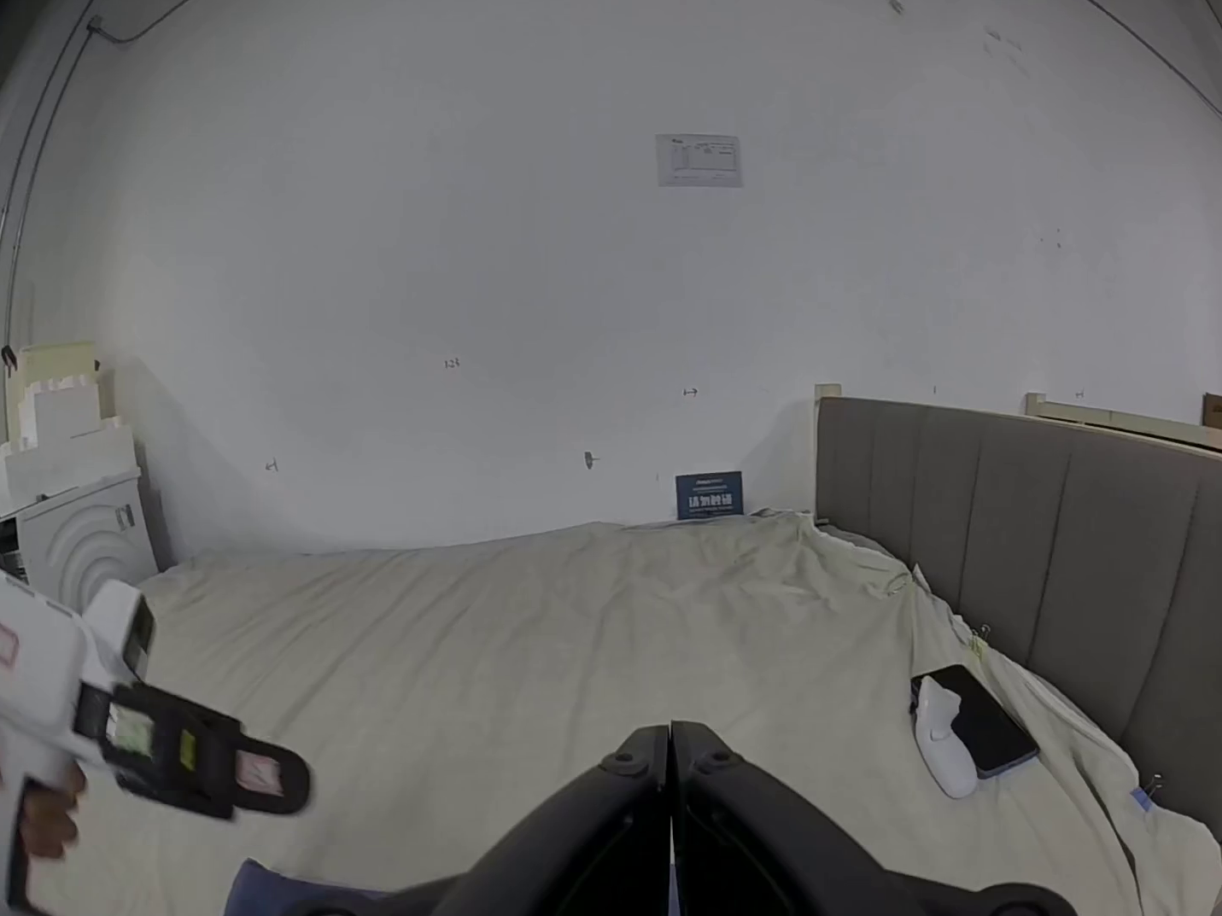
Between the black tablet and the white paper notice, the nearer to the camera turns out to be the black tablet.
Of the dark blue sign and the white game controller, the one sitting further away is the dark blue sign.
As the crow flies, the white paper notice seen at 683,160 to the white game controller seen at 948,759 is 135 centimeters.
